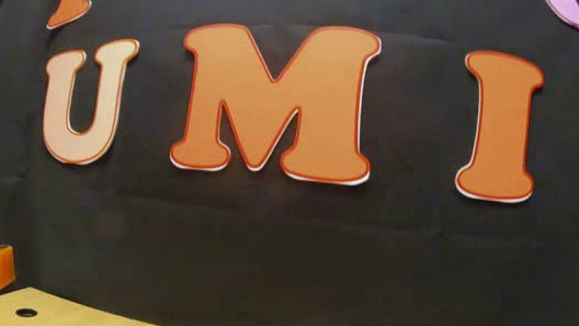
Along the camera's viewing axis, the point at (257,120) is 23.6 in out.
Measured point to point, the point at (34,310) and the point at (179,250) are 16.5 in apart.
From the lens, the point at (258,146) is about 23.6 in away.
